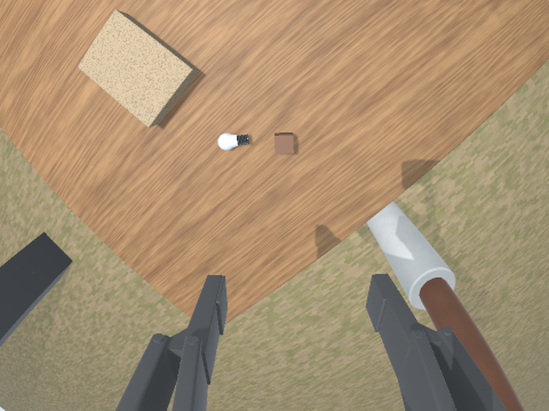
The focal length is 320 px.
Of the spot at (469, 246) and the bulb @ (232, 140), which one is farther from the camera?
spot at (469, 246)
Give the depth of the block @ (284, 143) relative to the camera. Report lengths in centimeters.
39
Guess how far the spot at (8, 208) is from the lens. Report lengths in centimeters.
127
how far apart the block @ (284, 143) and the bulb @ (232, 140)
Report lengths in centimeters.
7
